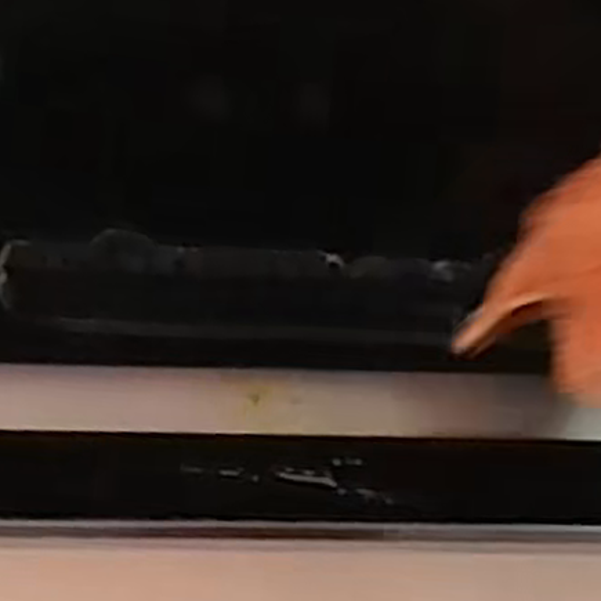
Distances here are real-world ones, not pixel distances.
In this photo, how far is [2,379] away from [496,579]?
0.338 metres

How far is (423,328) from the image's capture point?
44.3 centimetres

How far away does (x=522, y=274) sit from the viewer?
392mm

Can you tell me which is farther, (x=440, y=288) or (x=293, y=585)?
(x=293, y=585)

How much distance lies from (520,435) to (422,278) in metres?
0.091

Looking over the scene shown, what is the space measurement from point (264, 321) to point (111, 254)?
0.067m

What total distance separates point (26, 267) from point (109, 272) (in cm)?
3.2

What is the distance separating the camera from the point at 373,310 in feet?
1.467

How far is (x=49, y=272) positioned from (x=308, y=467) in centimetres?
15.9

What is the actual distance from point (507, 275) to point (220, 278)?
0.114 m

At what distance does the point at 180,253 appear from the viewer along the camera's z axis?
43.2cm

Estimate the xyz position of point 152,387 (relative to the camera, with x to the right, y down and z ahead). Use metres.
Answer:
(-0.069, 0.041, 0.513)

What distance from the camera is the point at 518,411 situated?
1.580 ft

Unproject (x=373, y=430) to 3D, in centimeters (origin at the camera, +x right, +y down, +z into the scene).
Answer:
(3.3, 5.9, 50.4)

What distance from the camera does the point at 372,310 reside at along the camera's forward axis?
44.7cm

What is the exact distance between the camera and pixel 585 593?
661 millimetres

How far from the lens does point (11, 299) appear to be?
17.42 inches

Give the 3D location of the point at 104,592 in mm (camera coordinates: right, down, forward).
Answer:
(-121, 180, 681)

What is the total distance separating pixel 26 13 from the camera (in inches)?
38.02
